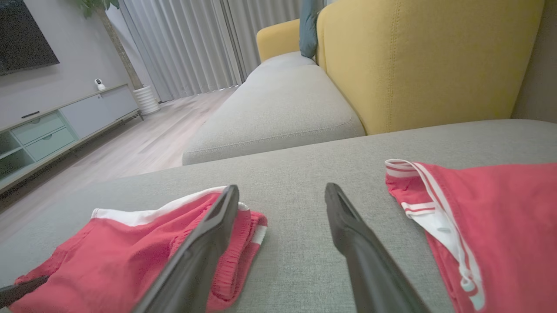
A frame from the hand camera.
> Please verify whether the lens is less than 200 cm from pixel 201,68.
no
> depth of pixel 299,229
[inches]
9.1 in
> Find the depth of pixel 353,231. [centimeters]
7.8 cm
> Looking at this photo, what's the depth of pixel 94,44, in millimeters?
2655 mm
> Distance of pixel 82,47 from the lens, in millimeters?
2492 mm
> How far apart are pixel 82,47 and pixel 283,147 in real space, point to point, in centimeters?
341.0 cm
